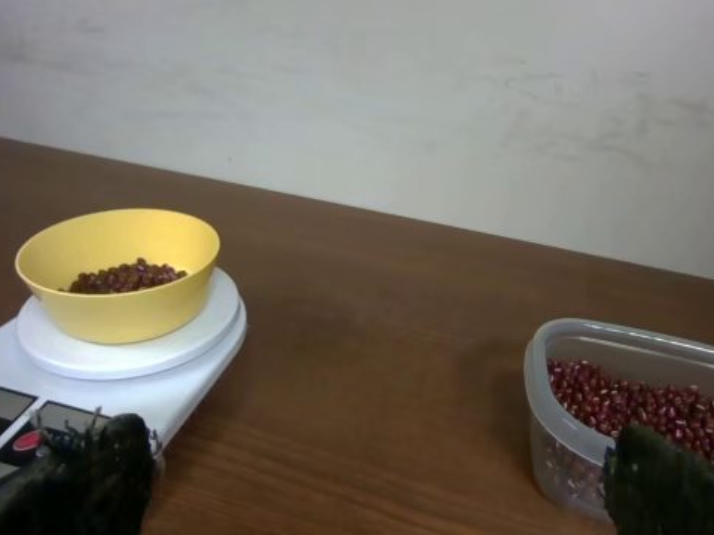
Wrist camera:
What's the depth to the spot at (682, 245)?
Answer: 55.6 centimeters
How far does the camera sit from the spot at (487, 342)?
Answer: 41.4 centimeters
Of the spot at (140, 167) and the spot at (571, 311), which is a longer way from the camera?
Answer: The spot at (140, 167)
